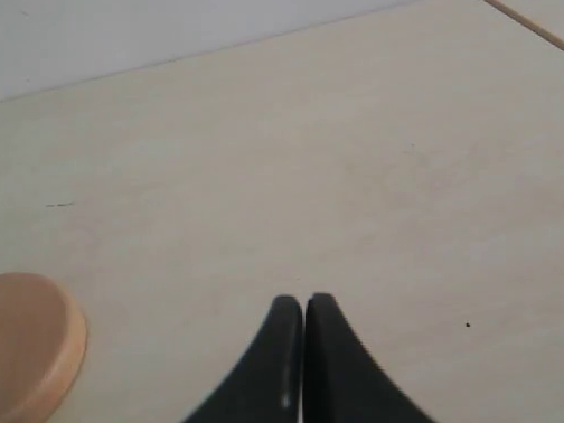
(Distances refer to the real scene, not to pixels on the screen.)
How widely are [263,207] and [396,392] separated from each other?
0.334 meters

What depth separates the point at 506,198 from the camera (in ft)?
1.216

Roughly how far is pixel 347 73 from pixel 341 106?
0.068m

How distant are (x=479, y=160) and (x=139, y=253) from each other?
0.258m

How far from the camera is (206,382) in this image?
12.02 inches

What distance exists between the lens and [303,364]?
3.90 inches

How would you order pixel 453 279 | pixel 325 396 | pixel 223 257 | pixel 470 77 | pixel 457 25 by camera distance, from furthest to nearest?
pixel 457 25
pixel 470 77
pixel 223 257
pixel 453 279
pixel 325 396

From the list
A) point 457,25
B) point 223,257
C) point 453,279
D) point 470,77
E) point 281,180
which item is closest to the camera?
point 453,279

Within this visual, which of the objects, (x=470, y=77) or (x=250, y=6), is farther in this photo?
(x=250, y=6)

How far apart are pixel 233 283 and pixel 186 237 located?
6.3 cm

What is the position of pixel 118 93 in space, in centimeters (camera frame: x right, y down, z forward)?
(-17.8, -12.9, 60.8)

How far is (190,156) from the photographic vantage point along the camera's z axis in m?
0.484

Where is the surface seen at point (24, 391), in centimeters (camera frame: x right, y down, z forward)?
(-13.3, 9.3, 29.9)

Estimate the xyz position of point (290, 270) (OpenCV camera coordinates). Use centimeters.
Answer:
(0.6, 3.8, 35.7)

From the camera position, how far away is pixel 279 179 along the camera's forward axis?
43.4 centimetres

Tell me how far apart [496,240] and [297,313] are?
0.890 feet

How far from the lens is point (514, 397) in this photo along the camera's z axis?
0.266 metres

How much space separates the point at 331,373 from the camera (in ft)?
0.281

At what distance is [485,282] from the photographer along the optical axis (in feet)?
1.051

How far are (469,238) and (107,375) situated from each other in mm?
231

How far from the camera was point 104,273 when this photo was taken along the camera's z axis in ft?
1.267

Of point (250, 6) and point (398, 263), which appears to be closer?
point (398, 263)
